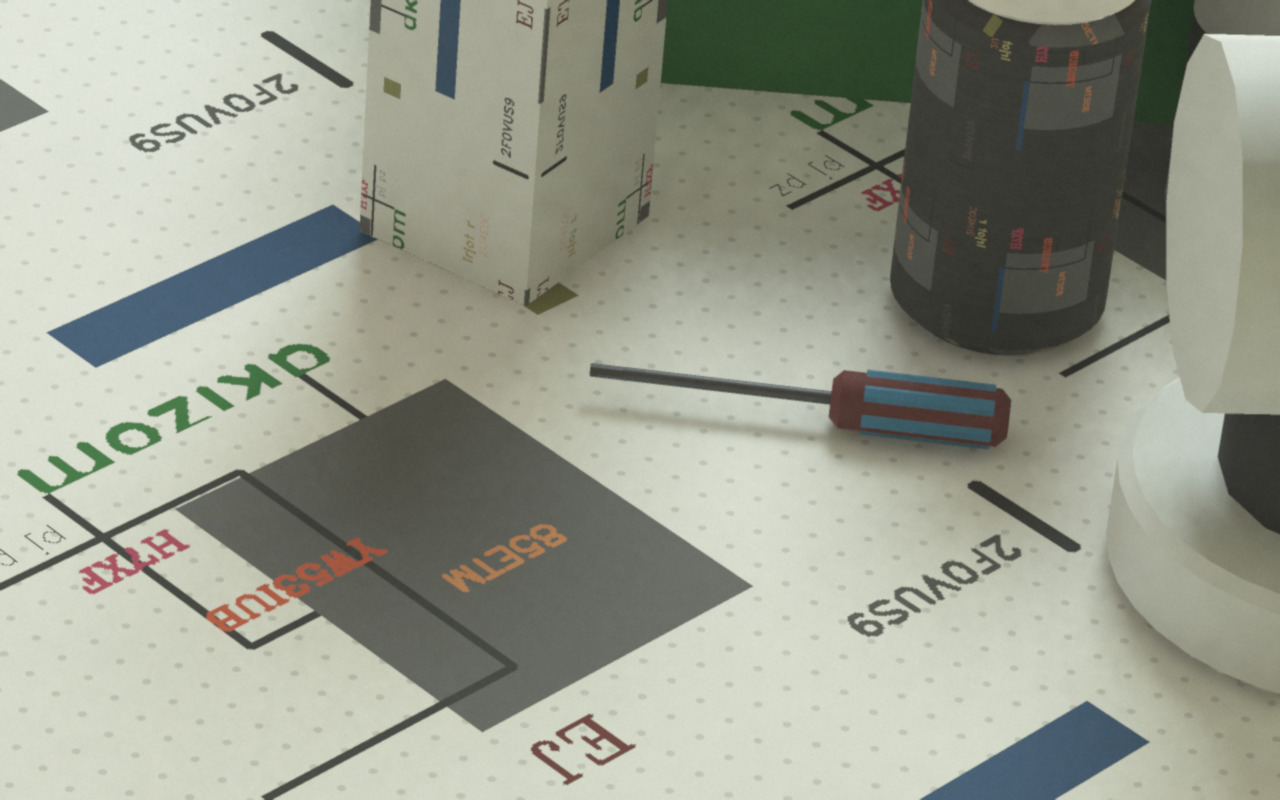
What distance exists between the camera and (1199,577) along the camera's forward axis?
1.489 m

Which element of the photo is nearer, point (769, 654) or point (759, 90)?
point (769, 654)

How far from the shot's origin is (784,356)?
1620 mm

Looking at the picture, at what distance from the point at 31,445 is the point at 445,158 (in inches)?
6.46

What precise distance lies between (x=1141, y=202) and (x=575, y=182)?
200 mm

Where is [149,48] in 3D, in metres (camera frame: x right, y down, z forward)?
(-0.163, -0.117, 1.740)

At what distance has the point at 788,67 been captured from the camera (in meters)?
1.740

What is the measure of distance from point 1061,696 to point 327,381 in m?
0.254

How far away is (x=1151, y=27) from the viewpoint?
5.664 ft

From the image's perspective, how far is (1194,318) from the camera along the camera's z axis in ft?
4.864

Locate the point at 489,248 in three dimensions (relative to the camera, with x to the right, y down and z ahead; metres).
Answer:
(-0.047, -0.047, 1.628)

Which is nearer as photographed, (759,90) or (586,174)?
(586,174)

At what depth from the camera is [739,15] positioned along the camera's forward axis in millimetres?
1729

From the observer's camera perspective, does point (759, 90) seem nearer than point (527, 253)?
No

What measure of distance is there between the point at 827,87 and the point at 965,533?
243 mm

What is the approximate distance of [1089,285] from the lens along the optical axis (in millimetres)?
1620

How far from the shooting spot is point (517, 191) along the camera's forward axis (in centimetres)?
161.0
